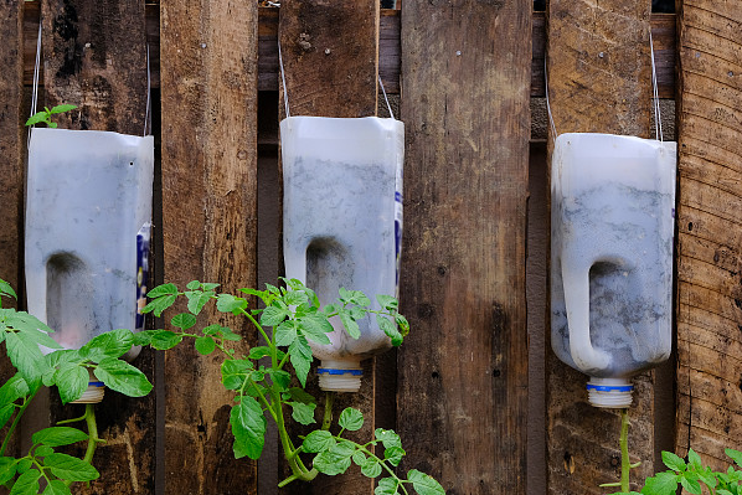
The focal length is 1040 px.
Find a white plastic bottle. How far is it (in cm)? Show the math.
Position in the image: (343, 223)
Edges: (340, 119), (350, 390)
Size in the image = √((350 - 340)² + (390 - 119)²) = 271 px
Actual size ≈ 23.7 cm
Depth = focal length × actual size / size in the image = 1040 × 23.7 / 271 = 91.0 cm
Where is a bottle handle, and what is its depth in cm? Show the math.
Position in the image: (581, 320)
Edges: (562, 262), (590, 371)
Size in the image = √((590 - 562)² + (371 - 262)²) = 113 px
Actual size ≈ 9.9 cm
Depth = focal length × actual size / size in the image = 1040 × 9.9 / 113 = 91.1 cm
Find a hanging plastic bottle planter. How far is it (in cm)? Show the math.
Position in the image: (88, 233)
Edges: (83, 402), (91, 132)
Size in the image = √((91 - 83)² + (402 - 132)²) = 270 px
Actual size ≈ 23.7 cm
Depth = focal length × actual size / size in the image = 1040 × 23.7 / 270 = 91.3 cm
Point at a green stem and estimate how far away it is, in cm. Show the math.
Position in the image: (624, 452)
Edges: (624, 490), (625, 408)
Size in the image = √((625 - 624)² + (490 - 408)²) = 82 px
Actual size ≈ 7.4 cm
Depth = focal length × actual size / size in the image = 1040 × 7.4 / 82 = 93.9 cm
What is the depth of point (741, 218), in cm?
96.8
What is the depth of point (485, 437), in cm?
95.9
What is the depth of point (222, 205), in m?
0.962
